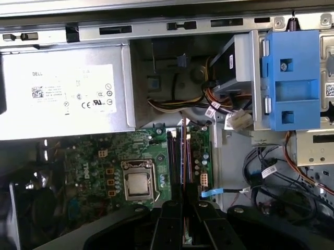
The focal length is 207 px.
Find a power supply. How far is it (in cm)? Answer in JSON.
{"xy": [62, 91], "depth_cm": 18.3}
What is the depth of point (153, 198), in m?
0.335
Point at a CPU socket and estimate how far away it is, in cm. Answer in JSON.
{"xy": [138, 183], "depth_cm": 33.1}
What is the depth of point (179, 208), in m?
0.111
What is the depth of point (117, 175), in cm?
33.4
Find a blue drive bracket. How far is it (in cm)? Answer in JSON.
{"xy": [292, 78], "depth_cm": 16.9}
